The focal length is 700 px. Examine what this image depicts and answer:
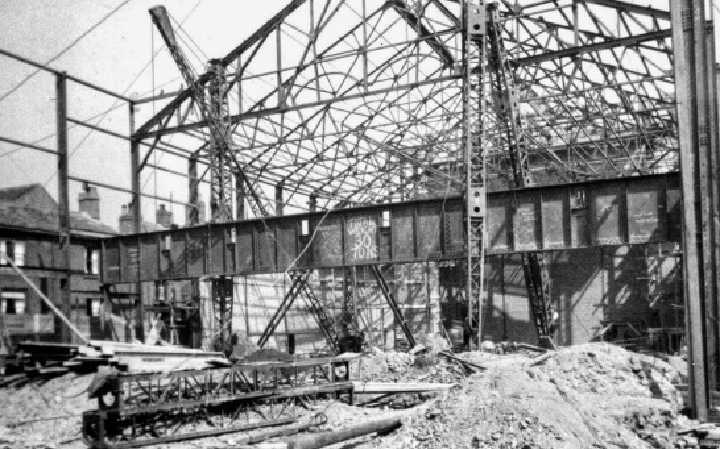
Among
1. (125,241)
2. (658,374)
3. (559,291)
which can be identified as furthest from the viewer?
(559,291)

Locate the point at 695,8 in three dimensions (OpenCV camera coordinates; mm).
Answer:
(6413, -4133, 13436)

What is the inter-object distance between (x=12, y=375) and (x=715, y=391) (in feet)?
46.5

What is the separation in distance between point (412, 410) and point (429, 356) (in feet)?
15.4

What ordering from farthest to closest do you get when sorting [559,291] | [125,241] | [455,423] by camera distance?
[559,291] > [125,241] > [455,423]

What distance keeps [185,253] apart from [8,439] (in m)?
13.9

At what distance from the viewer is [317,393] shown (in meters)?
14.2

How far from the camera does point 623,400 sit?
13.1 m

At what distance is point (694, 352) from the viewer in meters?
13.1

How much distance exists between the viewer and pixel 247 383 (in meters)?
13.1

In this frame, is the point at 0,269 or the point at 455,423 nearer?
the point at 455,423

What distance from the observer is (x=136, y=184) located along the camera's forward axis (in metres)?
27.7

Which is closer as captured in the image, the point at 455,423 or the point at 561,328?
the point at 455,423

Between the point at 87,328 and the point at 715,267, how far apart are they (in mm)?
29653

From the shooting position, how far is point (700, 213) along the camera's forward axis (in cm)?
1327

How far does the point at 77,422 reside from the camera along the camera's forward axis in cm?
1306

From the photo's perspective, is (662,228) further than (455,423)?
Yes

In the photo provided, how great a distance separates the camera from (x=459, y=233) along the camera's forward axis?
67.9 feet

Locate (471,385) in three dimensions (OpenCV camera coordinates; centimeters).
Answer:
(179, 258, 1132)

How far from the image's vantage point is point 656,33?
2015cm

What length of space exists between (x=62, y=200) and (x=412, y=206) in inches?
453

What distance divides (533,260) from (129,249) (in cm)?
1483

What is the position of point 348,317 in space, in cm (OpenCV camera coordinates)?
(-44, 370, 2785)
